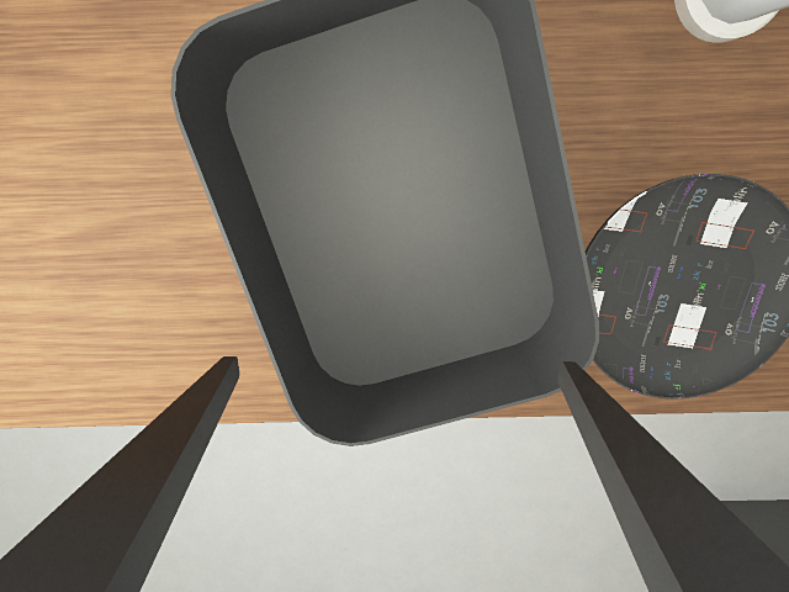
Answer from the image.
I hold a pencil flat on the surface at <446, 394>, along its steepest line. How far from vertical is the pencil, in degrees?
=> 0
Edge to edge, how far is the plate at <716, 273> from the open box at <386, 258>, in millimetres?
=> 9
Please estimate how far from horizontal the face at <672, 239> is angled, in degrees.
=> 0
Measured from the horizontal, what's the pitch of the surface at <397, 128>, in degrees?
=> 0
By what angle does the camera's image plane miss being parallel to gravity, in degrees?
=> 74
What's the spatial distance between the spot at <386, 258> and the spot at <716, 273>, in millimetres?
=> 333
